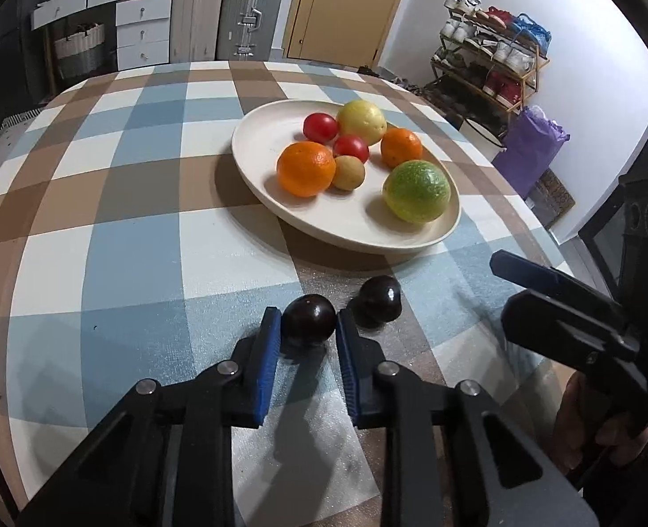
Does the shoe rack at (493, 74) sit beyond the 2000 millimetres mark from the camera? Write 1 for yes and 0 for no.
0
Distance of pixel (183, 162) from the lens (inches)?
About 7.3 inches.
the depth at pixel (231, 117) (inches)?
About 9.4 inches.
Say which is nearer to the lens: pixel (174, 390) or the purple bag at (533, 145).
Pixel (174, 390).
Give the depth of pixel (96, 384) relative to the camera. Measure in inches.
About 3.4 inches.
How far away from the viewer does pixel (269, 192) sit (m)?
About 0.182 metres.
